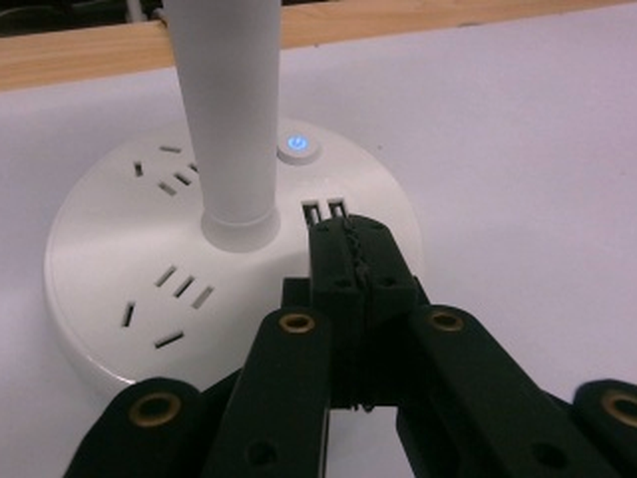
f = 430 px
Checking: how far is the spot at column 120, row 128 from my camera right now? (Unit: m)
About 0.201 m from the camera.
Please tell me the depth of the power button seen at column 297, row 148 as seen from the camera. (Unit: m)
0.154 m from the camera.
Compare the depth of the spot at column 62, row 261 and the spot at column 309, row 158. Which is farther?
The more distant is the spot at column 309, row 158.
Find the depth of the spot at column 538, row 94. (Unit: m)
Somewhere near 0.249 m.
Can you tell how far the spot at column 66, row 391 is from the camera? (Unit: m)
Close to 0.127 m.
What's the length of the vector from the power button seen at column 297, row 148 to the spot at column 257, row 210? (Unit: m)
Close to 0.042 m.
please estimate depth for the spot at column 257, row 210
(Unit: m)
Its depth is about 0.121 m.
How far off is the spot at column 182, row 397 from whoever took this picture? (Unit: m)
0.059 m from the camera.
